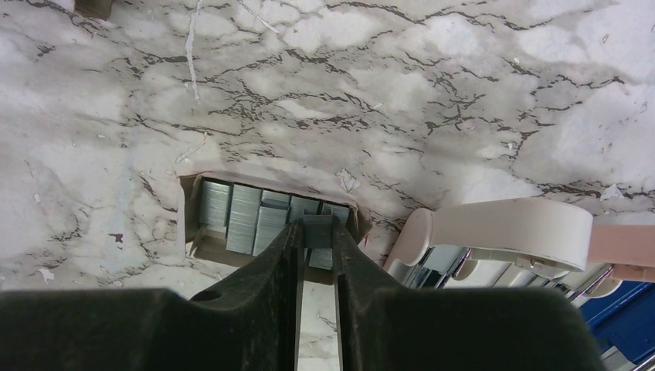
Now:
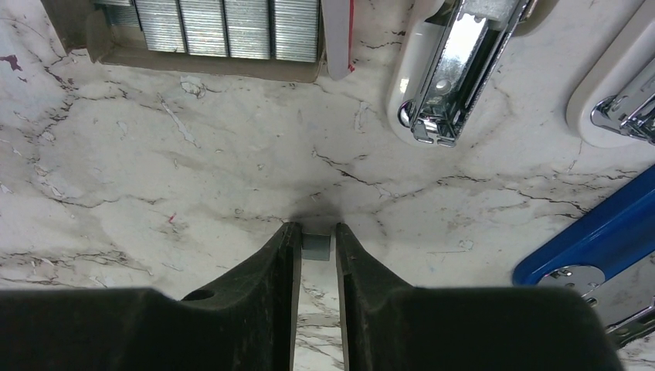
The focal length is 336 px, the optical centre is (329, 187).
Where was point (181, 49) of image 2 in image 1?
[248, 252]
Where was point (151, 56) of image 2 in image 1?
[227, 253]
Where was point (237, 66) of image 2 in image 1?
hidden
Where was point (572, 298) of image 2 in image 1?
on the gripper
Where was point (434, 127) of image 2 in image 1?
hidden
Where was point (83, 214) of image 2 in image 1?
hidden
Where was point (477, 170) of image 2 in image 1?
hidden
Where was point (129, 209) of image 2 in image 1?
hidden
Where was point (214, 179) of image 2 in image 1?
hidden
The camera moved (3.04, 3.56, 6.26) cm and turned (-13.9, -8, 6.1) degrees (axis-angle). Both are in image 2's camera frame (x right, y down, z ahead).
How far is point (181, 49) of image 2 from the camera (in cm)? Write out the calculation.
Same point in image 1: (248, 252)
Lens distortion: small
Corrected for the turn = (248, 252) rotated by (13.9, 8, -6.1) degrees = (300, 175)
Disparity in y = 175 - 49 = 126 px
Pixels from centre = 175 - 187 = -12 px
Depth = (focal length × move down - pixels from centre × move ahead) / disparity = (336 × 3.56 - (-12) × 6.26) / 126 = (1196.16 - (-75.12)) / 126 = 1271.28 / 126 = 10.1 cm
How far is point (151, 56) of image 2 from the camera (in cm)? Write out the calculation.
Same point in image 1: (227, 253)
Lens distortion: small
Corrected for the turn = (227, 253) rotated by (13.9, 8, -6.1) degrees = (281, 177)
Disparity in x = 281 - 151 = 130 px
Pixels from centre = 281 - 329 = -48 px
Depth = (focal length × move right - pixels from centre × move ahead) / disparity = (336 × 3.04 - (-48) × 6.26) / 130 = (1021.44 - (-300.48)) / 130 = 1321.92 / 130 = 10.2 cm
